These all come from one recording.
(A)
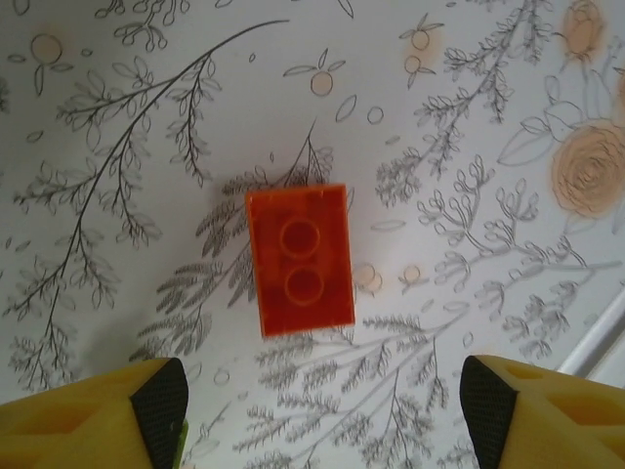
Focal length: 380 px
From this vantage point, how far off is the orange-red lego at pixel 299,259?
Approx. 4.9 in.
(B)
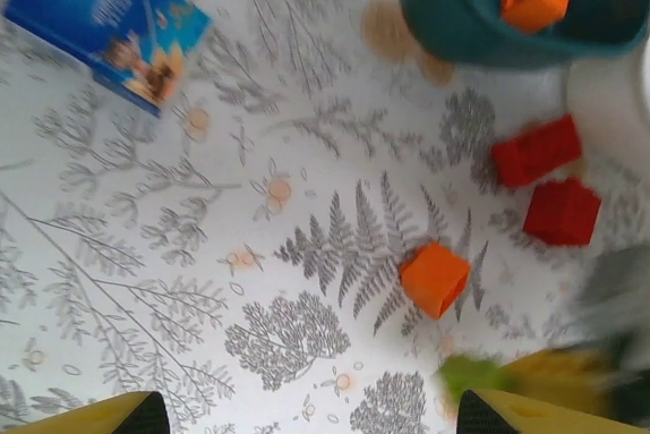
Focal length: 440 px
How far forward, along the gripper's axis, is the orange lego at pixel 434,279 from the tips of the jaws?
Approx. 6.4 in.
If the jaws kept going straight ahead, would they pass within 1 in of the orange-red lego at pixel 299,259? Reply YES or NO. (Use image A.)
YES.
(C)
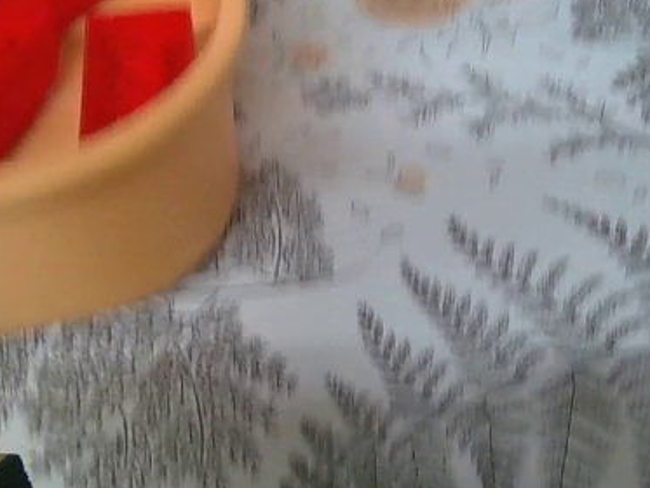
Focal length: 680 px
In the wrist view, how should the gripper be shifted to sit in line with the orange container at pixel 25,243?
2.6 in to the left; 0.5 in up.
